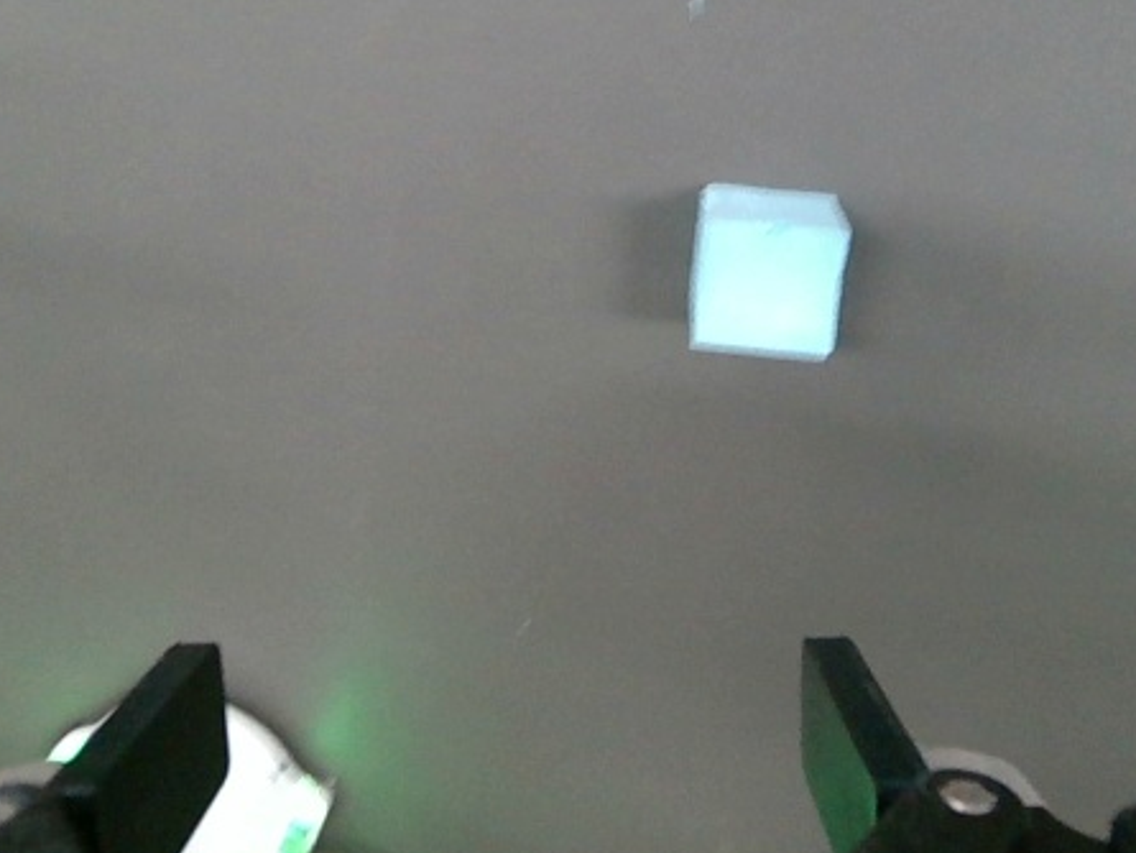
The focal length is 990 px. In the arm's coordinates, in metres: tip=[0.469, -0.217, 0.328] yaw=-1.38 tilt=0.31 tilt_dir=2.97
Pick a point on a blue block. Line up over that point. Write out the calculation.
Blue block: at (772, 249)
Spot straight below the gripper: (633, 202)
Offset right in the image ~ 0.062 m
Offset up in the image ~ -0.003 m
Image right, in the arm's axes = (cos(yaw), sin(yaw)) = (cos(-1.38), sin(-1.38)) = (0.190, -0.982)
Image up, in the arm's axes = (-sin(yaw), cos(yaw)) = (0.982, 0.190)
Move = offset right * image right + offset up * image up = 0.062 * (0.190, -0.982) + (-0.003) * (0.982, 0.190) = (0.009, -0.061) m
Goal = tip + move = (0.469, -0.217) + (0.009, -0.061) = (0.478, -0.278) m
Length of the move = sqrt(0.009**2 + (-0.061)**2) = 0.062 m
Lined up to begin with (within 0.02 m)? 0.062 >= 0.02, so no
